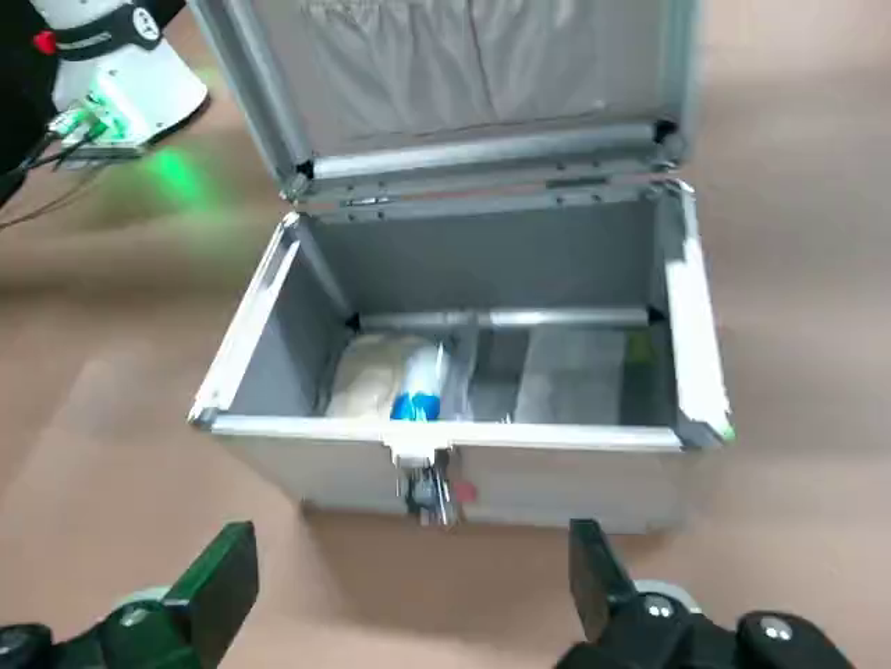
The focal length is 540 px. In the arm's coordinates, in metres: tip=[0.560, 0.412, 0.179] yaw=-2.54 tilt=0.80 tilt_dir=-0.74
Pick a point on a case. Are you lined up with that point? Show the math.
Case: pixel (461, 481)
Where the gripper would land if lowered straight down: (507, 629)
Offset right in the picture ≈ -0.008 m
Offset up in the picture ≈ 0.055 m
Picture right, in the arm's axes = (cos(yaw), sin(yaw)) = (cos(-2.54), sin(-2.54)) = (-0.824, -0.566)
Picture up, in the arm's axes = (-sin(yaw), cos(yaw)) = (0.566, -0.824)
Move = offset right × picture right + offset up × picture up = -0.008 × (-0.824, -0.566) + 0.055 × (0.566, -0.824) = (0.038, -0.041) m
Target = tip + move = (0.560, 0.412) + (0.038, -0.041) = (0.598, 0.371) m
Length of the move = √(0.038² + (-0.041)²) = 0.056 m
Lined up (within 0.02 m)? 0.056 ≥ 0.02, so no
